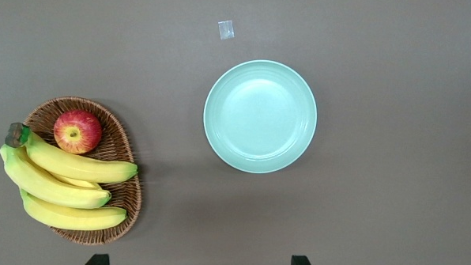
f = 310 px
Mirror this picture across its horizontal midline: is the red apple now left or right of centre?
left
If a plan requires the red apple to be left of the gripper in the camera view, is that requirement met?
yes
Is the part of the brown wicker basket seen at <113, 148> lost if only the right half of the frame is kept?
yes
